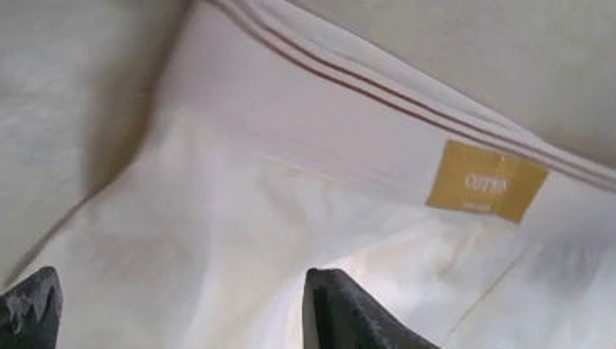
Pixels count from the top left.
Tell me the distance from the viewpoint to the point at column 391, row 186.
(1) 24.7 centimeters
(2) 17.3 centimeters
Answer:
1
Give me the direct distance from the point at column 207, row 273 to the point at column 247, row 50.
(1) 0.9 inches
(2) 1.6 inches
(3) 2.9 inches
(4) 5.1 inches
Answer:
3
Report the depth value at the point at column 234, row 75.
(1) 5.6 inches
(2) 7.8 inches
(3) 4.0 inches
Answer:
2
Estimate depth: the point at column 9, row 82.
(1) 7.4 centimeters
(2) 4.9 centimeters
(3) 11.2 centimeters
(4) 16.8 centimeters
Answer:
4
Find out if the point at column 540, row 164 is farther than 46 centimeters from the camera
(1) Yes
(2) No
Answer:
2
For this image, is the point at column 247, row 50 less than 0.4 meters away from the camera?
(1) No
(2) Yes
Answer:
2
